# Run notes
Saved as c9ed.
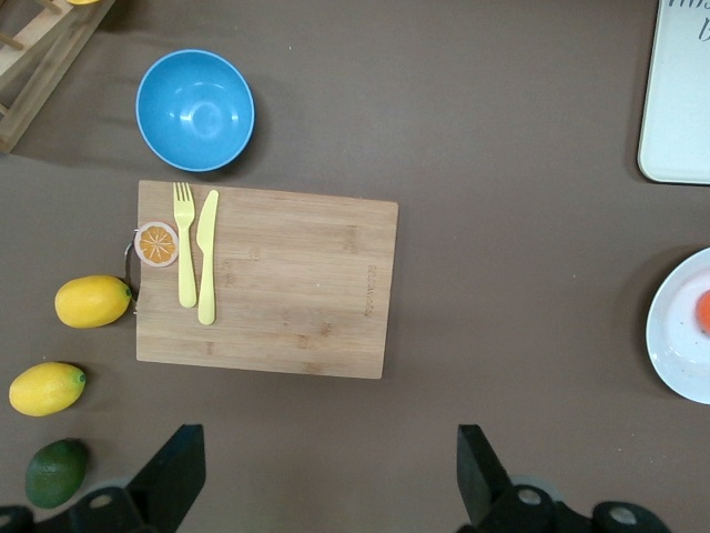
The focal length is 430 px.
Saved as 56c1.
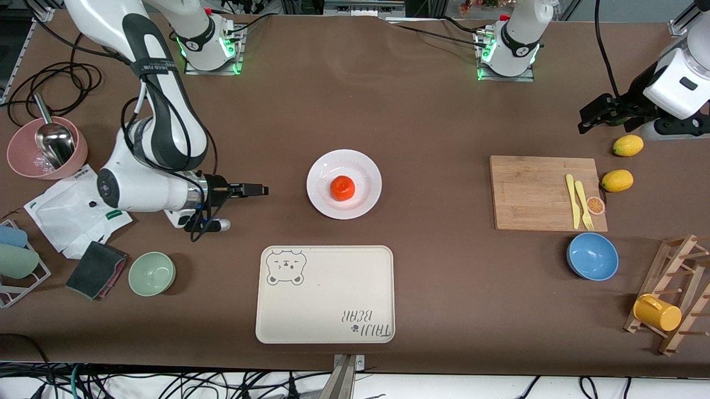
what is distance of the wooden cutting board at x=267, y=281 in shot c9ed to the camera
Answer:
559 millimetres
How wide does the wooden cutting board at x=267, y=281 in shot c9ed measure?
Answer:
321 millimetres
